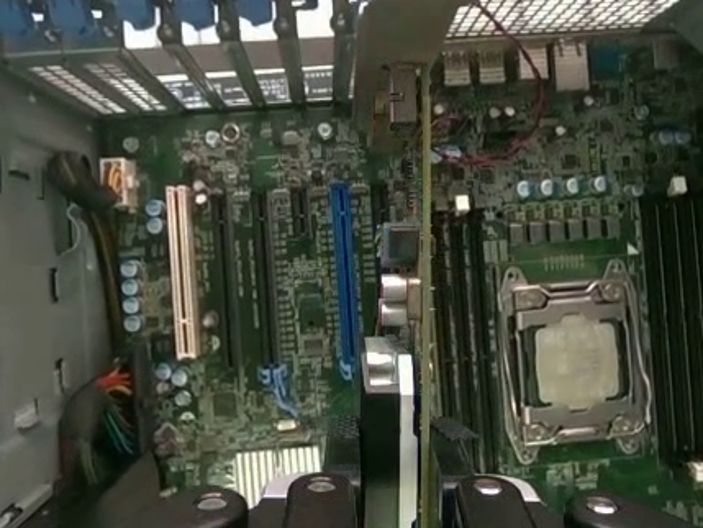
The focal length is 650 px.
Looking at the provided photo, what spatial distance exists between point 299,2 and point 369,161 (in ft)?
0.409

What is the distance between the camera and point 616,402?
33.8cm

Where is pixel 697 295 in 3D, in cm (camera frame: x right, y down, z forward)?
(18.5, 1.7, 34.1)

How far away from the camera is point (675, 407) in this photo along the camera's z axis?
341mm

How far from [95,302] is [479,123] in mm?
214

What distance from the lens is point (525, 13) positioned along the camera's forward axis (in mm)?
272

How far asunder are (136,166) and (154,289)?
64mm

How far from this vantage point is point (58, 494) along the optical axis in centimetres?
25.5

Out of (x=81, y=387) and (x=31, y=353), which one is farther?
(x=81, y=387)

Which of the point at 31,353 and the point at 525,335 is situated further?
the point at 525,335

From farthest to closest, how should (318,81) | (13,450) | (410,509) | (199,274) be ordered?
1. (199,274)
2. (318,81)
3. (13,450)
4. (410,509)

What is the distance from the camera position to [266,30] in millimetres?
228

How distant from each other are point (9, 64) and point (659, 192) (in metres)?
0.309

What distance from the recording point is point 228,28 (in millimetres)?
225

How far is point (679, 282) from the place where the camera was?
0.341m

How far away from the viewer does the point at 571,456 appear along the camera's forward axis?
13.45 inches

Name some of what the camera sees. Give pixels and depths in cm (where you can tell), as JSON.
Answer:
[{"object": "CPU socket", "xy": [574, 358], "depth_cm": 33.5}, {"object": "gpu", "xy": [423, 325]}, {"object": "motherboard", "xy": [281, 309], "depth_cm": 33.6}]

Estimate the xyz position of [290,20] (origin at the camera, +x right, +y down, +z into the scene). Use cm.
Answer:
(-2.1, -8.6, 22.4)
